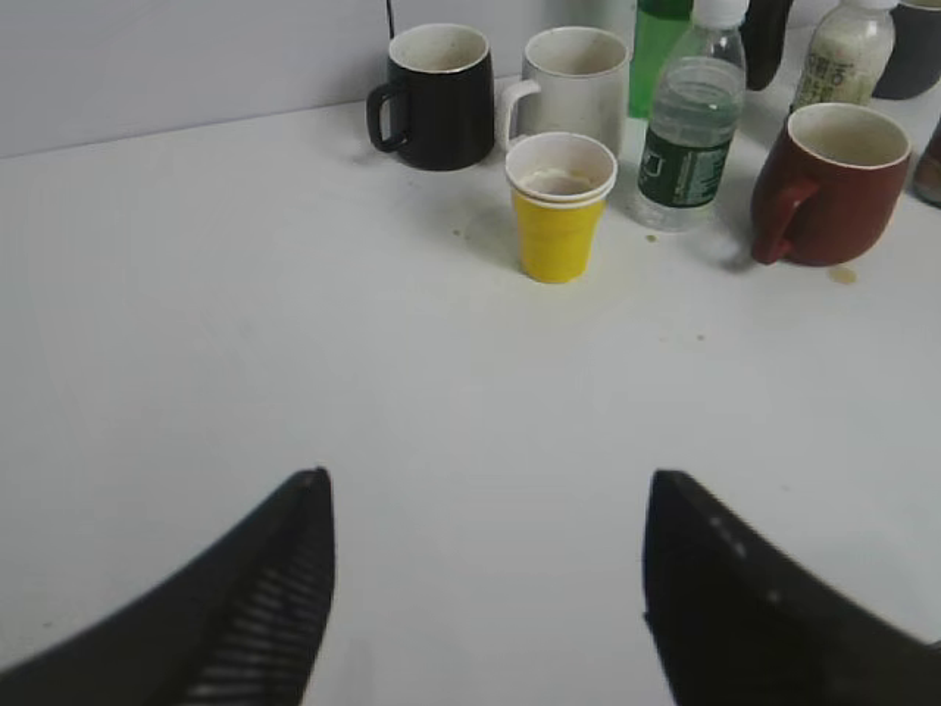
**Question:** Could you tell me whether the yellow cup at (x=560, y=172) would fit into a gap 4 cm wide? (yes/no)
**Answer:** No

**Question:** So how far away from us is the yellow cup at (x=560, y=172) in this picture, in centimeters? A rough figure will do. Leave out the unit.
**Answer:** 50

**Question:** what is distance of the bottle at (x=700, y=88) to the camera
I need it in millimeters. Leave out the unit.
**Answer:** 470

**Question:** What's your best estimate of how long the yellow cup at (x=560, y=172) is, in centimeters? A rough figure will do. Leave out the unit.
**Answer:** 10

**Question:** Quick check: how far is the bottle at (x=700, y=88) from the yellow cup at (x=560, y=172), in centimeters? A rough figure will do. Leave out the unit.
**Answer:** 10

